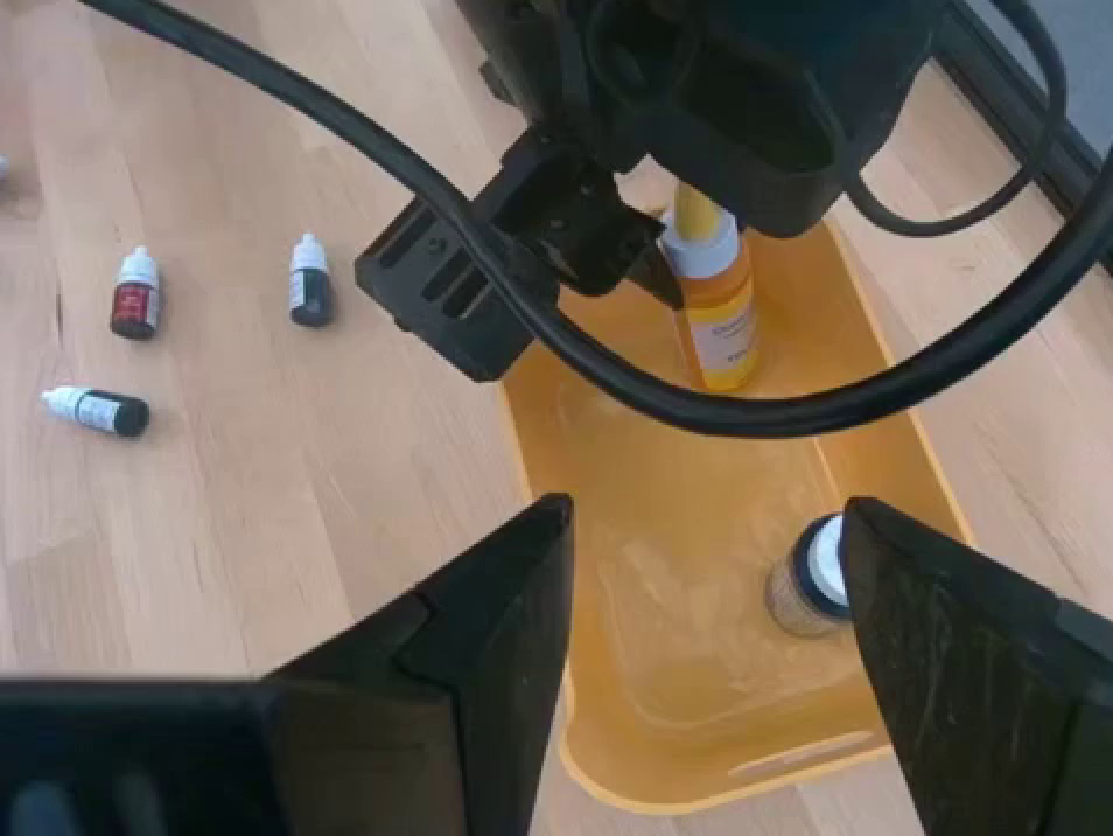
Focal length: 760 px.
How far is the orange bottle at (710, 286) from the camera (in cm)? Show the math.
Physical size ≈ 2.4 cm
Endpoints: (685, 292), (749, 279)
Apparent size = √((749 − 685)² + (292 − 279)²) = 65 px
Depth = focal length × physical size ÷ apparent size = 760 × 2.4 ÷ 65 = 28.1 cm
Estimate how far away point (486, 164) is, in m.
0.403
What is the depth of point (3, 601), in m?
0.334
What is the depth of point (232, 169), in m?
0.413
